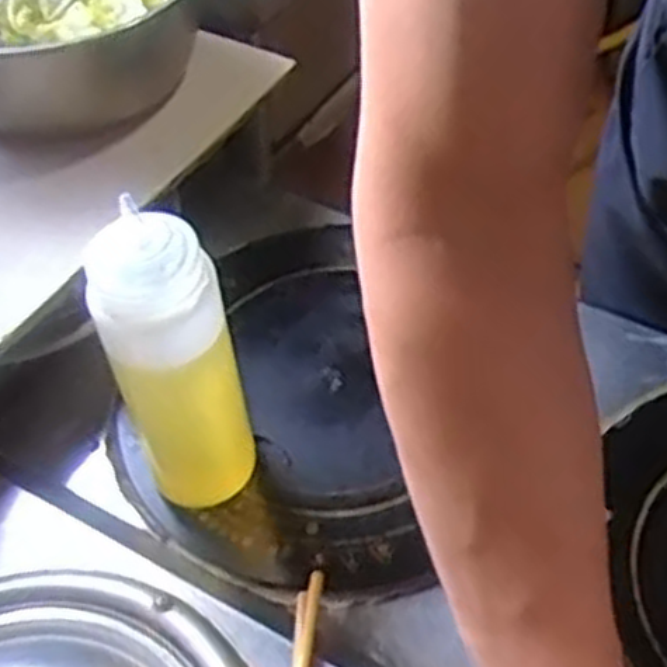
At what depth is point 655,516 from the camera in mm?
613

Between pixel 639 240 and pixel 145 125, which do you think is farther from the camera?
pixel 145 125

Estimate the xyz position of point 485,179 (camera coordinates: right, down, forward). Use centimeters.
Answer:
(5.0, -5.1, 33.0)

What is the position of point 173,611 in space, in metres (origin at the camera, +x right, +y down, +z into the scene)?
(-0.085, 0.147, 0.562)

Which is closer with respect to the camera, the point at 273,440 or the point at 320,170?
the point at 273,440

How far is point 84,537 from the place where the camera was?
611mm

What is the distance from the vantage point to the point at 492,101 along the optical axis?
1.020ft

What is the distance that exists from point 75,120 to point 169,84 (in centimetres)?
8.3

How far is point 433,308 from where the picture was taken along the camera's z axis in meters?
0.354

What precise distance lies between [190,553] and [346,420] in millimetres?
125

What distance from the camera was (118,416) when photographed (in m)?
0.690

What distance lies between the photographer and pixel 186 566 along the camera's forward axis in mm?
604

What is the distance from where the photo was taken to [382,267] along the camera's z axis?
0.357 metres

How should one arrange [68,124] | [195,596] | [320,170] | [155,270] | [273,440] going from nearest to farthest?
[155,270] → [195,596] → [273,440] → [68,124] → [320,170]

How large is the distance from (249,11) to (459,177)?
53.3 cm

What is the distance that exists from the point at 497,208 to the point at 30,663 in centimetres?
37.3

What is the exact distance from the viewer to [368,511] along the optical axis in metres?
0.612

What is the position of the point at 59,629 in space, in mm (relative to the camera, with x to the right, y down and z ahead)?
(-146, 157, 565)

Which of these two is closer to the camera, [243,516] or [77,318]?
[243,516]

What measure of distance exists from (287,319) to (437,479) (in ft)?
1.178

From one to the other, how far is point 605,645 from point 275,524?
0.880 ft

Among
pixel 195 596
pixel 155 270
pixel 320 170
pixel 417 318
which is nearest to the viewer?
pixel 417 318

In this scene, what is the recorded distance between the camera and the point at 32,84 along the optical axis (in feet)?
2.169
